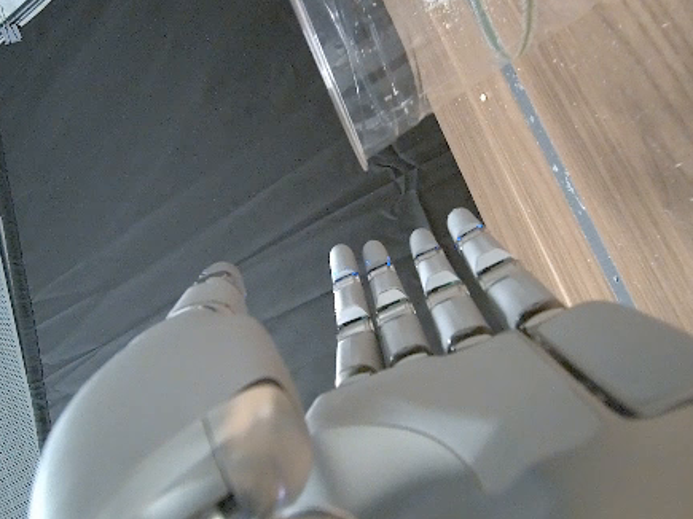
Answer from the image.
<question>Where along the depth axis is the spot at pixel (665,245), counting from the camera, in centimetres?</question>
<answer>~17.7 centimetres</answer>
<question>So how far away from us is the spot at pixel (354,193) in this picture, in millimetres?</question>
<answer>~566 millimetres</answer>
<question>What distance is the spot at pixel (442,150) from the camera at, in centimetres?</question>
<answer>~54.2 centimetres</answer>
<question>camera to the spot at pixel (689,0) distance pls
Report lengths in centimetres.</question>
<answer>~12.1 centimetres</answer>
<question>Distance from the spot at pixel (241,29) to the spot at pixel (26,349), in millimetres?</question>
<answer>~699 millimetres</answer>
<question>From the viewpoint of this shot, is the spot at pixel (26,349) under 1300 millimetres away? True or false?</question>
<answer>True</answer>
